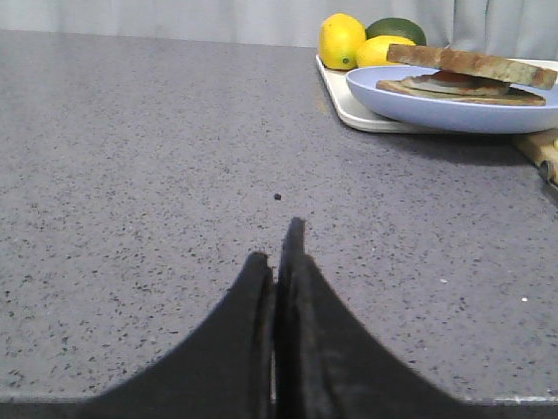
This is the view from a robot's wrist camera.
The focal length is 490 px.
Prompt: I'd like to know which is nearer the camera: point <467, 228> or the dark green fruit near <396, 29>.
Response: Point <467, 228>

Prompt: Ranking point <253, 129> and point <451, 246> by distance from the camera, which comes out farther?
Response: Point <253, 129>

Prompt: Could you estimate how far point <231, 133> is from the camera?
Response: 454 millimetres

